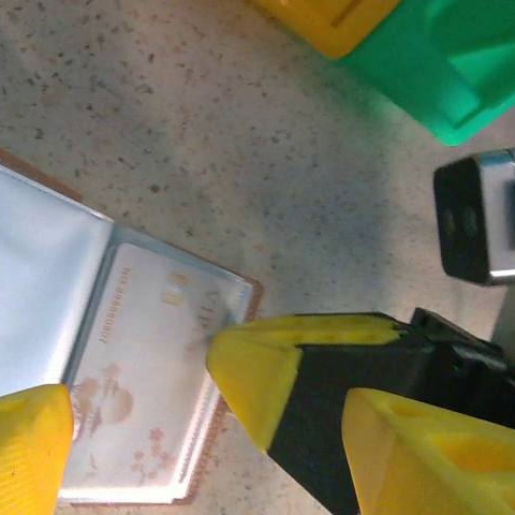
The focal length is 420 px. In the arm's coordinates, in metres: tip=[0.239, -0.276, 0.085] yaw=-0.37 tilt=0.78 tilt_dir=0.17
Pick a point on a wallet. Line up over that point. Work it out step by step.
Wallet: pixel (1, 289)
Spot straight below the gripper: (89, 343)
Offset right in the image ≈ -0.027 m
Offset up in the image ≈ 0.022 m
Image right, in the arm's axes = (cos(yaw), sin(yaw)) = (cos(-0.37), sin(-0.37)) = (0.932, -0.362)
Image up, in the arm's axes = (-sin(yaw), cos(yaw)) = (0.362, 0.932)
Move = offset right × image right + offset up × image up = -0.027 × (0.932, -0.362) + 0.022 × (0.362, 0.932) = (-0.017, 0.030) m
New position = tip + move = (0.239, -0.276) + (-0.017, 0.030) = (0.222, -0.246) m
Length of the move = √((-0.017)² + 0.030²) = 0.034 m
Lined up already (within 0.02 m)? 0.034 ≥ 0.02, so no
